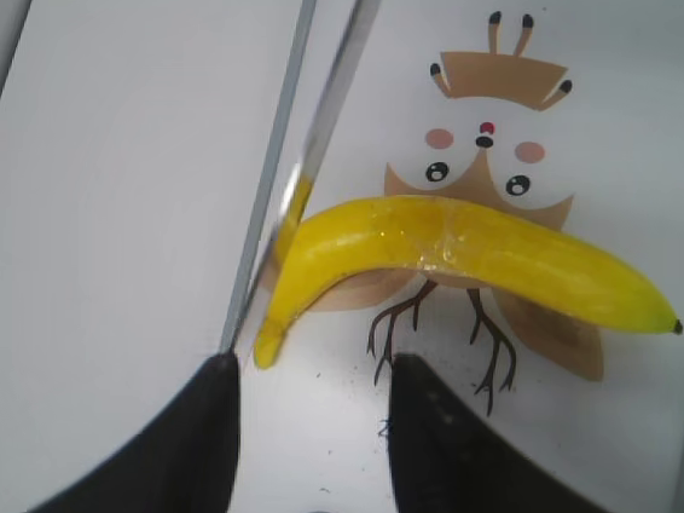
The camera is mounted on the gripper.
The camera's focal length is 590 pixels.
Input: Suppose the banana at (451, 236) gets bumped rightward in the photo. Does that move it toward the centre?
Output: no
Input: If the thin blade at (303, 174) stays put and the banana at (451, 236) is nudged sideways toward it, is the banana at (451, 236) nudged right or left?
Output: left
